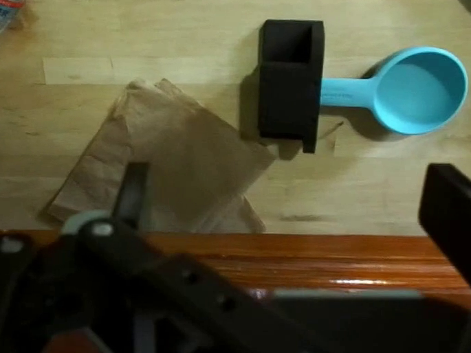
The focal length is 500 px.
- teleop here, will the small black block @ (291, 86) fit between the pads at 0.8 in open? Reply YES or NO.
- NO
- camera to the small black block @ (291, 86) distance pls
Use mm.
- 374 mm
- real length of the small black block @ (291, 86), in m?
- 0.092 m
